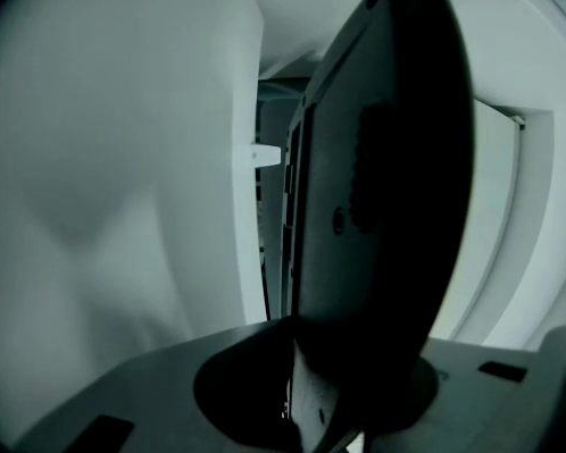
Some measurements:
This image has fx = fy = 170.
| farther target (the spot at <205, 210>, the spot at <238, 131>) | spot at <238, 131> |
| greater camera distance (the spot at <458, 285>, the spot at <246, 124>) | spot at <458, 285> |
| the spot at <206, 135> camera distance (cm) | 17.5 |
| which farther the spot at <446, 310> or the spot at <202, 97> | spot at <446, 310> |
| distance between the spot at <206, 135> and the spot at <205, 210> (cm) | 8.2 |
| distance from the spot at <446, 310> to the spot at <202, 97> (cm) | 95.6 |
